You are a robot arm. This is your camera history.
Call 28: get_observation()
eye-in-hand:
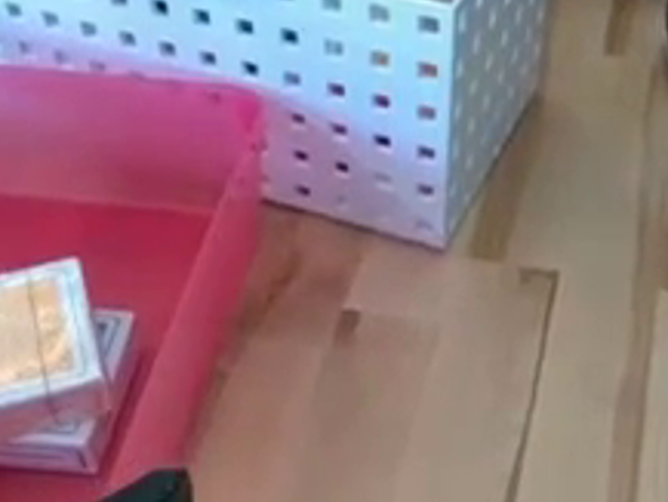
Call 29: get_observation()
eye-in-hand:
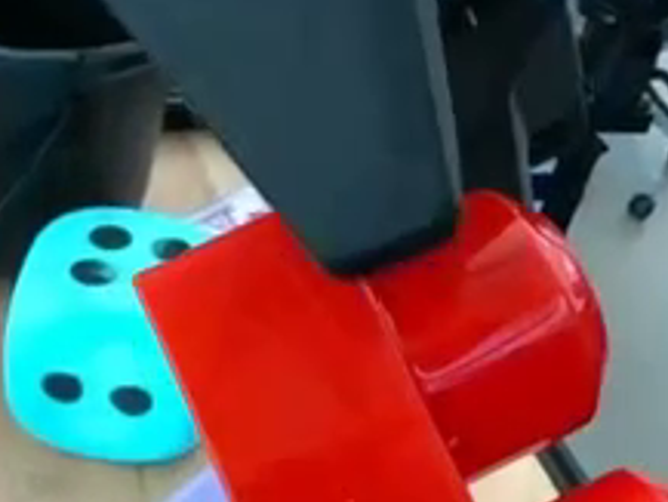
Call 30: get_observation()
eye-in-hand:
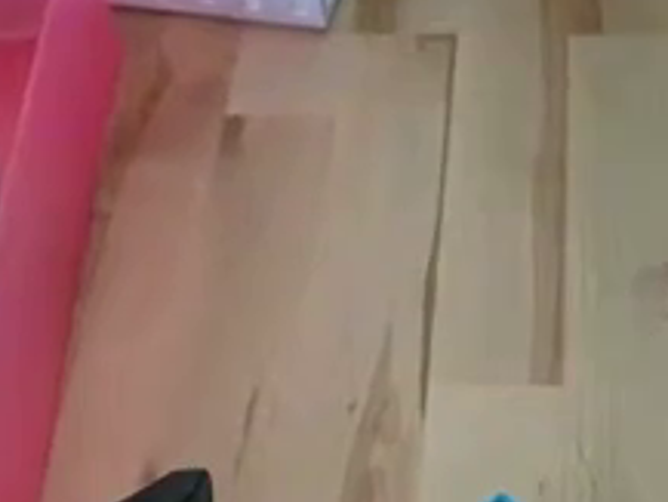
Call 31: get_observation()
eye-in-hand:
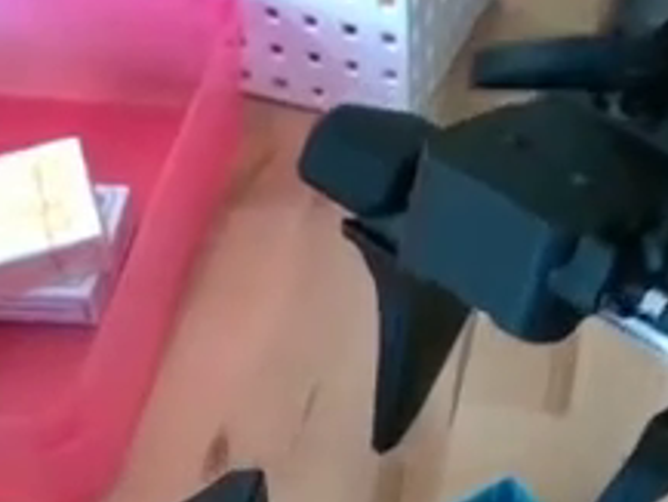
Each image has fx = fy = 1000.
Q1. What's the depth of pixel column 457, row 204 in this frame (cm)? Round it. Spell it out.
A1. twenty-four centimetres

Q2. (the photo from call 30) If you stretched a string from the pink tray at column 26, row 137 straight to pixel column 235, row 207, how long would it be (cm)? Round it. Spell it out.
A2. eight centimetres

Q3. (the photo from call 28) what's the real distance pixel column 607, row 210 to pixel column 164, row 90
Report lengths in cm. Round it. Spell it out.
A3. twenty-one centimetres

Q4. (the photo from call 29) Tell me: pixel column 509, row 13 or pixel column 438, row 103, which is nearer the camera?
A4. pixel column 438, row 103

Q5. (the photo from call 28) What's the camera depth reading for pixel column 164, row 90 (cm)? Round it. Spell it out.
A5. forty-four centimetres

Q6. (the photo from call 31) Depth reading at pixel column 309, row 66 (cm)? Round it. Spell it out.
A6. fifty centimetres

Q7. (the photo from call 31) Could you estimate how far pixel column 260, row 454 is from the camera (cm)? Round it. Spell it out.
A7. thirty-seven centimetres

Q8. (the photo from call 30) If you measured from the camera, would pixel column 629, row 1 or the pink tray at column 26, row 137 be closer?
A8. the pink tray at column 26, row 137

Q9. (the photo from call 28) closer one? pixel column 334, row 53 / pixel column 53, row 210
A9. pixel column 334, row 53

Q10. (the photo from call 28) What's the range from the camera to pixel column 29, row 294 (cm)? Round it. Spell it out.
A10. thirty-nine centimetres

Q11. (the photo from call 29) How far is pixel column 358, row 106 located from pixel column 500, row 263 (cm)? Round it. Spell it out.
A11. two centimetres

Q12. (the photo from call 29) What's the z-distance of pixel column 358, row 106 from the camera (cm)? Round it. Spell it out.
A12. eight centimetres

